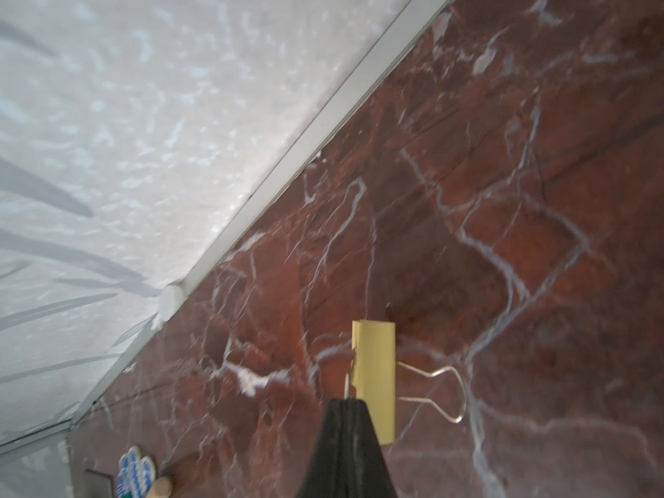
> camera to point (264, 104) distance pls
Round it.
20 cm
> What's the camera depth reading for point (489, 253)? Round it.
13 cm
> Is it the case that point (277, 117) lies farther from the camera than point (625, 163)?
Yes
> Depth reading at point (193, 403)? Round it.
30 cm
> Point (625, 163) to point (15, 231), how far? Round it.
35 cm
> How far away does point (15, 231) sit from the point where this was shot? Round it.
20 cm
> Kindly provide the distance between point (264, 104) and point (489, 253). Round it.
17 cm
> How far does point (102, 156) lie from the point of view of this shot? Round it.
18 cm
